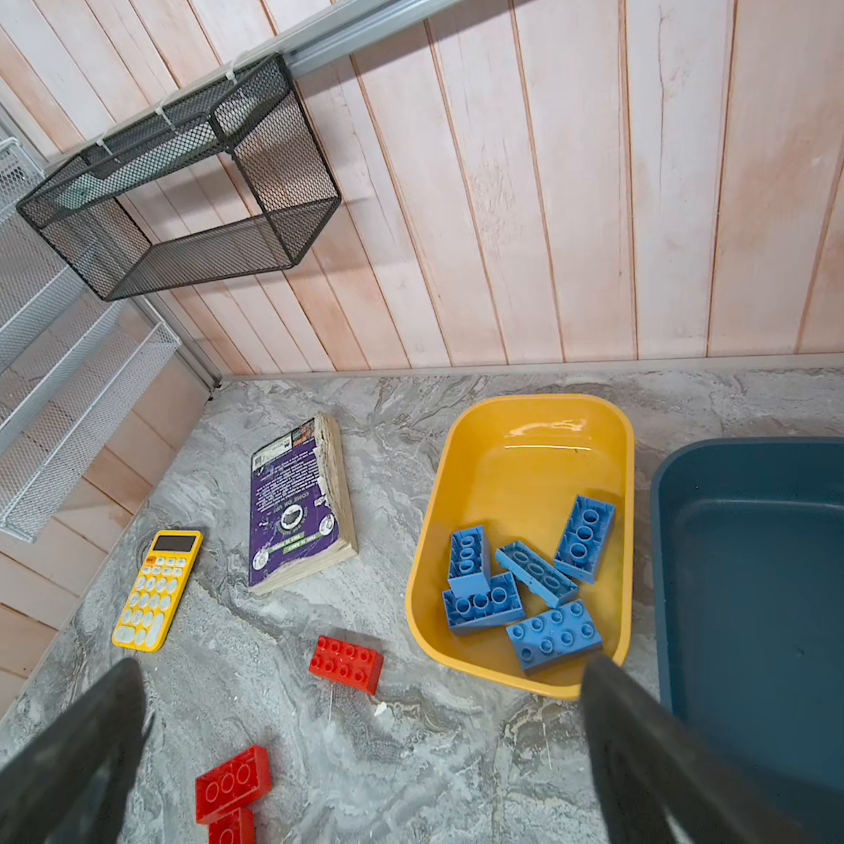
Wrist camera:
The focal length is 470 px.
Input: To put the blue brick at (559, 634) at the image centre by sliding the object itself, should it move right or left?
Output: Left.
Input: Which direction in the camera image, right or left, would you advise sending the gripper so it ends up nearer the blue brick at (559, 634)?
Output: Right.
